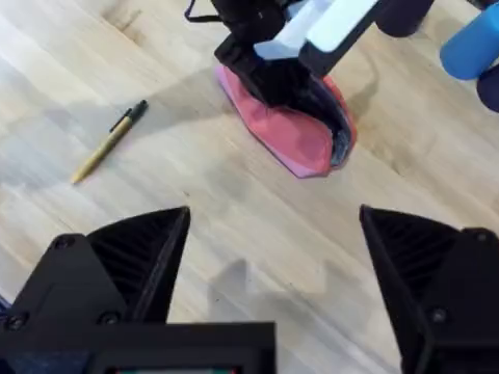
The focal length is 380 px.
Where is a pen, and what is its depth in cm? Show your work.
Pixel: (110, 142)
Edge pixels: (73, 183), (145, 100)
Apparent size = sqrt((145 - 73)**2 + (183 - 100)**2) = 110 px
Physical size ~ 14.7 cm
Depth = focal length * physical size / apparent size = 380 * 14.7 / 110 = 50.8 cm
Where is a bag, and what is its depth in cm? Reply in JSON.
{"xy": [290, 131], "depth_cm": 48.2}
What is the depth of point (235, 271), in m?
0.499
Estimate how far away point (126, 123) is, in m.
0.519
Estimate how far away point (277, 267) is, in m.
0.504
